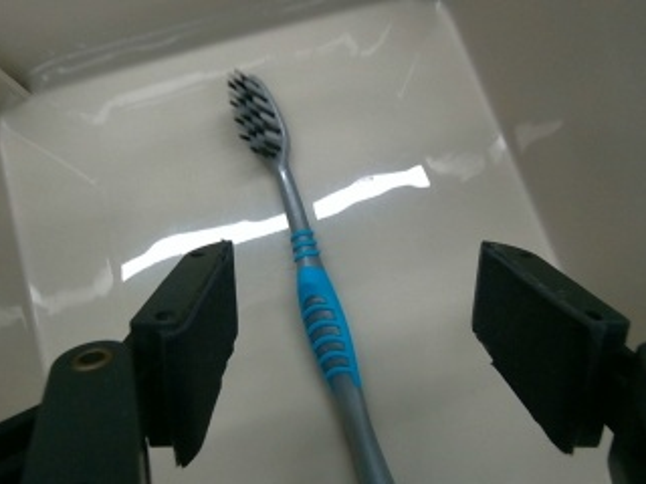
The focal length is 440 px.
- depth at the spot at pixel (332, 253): 15.1 centimetres
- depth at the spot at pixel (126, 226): 15.1 centimetres
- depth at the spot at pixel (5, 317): 13.4 centimetres
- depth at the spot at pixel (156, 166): 15.5 centimetres
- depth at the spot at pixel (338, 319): 13.7 centimetres
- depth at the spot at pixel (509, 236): 15.4 centimetres
